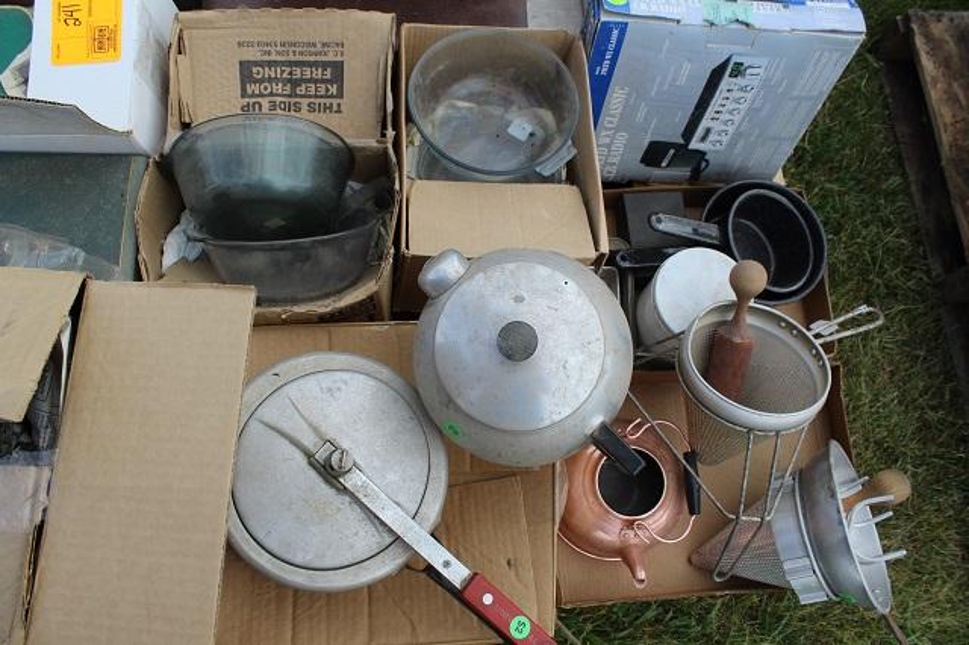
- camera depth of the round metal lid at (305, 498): 107.9 cm
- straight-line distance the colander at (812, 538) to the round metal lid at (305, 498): 53.4 cm
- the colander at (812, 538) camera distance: 118.6 cm
